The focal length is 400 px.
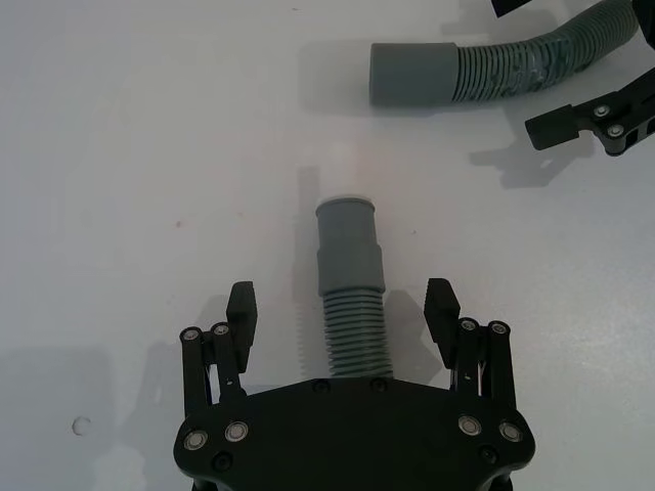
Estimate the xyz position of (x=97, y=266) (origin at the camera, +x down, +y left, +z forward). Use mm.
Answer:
(9, 107, 187)

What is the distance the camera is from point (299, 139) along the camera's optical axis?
203mm

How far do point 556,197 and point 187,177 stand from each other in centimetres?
18.0

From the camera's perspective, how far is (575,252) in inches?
7.29

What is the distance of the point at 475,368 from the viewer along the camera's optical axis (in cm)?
12.2

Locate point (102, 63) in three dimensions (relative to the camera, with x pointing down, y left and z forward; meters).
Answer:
(-0.097, 0.118, 0.211)

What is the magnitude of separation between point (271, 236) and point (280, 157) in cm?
4.1

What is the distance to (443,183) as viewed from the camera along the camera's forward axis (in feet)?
0.637

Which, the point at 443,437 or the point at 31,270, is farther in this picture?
the point at 31,270

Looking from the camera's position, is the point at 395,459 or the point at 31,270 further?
the point at 31,270

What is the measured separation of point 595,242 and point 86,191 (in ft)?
0.805

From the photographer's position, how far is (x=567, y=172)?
0.197 metres

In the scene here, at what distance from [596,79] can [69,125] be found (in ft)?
0.909

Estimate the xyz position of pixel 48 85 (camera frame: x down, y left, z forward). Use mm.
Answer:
(-84, 143, 206)

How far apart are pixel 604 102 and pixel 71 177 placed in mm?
233

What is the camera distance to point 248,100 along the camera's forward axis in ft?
0.684

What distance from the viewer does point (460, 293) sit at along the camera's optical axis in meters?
0.179

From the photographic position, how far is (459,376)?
120 mm

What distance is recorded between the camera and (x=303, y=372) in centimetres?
17.4

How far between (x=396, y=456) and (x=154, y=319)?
0.438 feet
